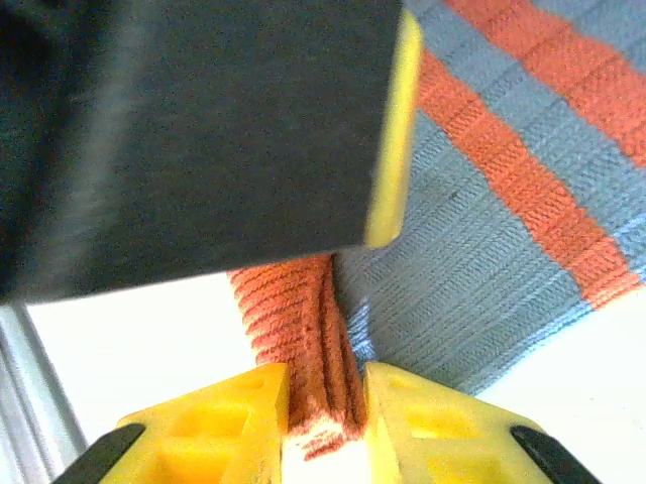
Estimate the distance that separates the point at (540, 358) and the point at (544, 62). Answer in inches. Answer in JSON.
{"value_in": 2.4}

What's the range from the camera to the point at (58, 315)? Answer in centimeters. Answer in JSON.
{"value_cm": 22.4}

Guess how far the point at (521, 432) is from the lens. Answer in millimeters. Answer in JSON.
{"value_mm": 62}

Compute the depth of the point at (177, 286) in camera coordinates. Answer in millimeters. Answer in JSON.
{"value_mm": 159}

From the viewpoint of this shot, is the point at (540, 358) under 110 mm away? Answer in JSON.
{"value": true}

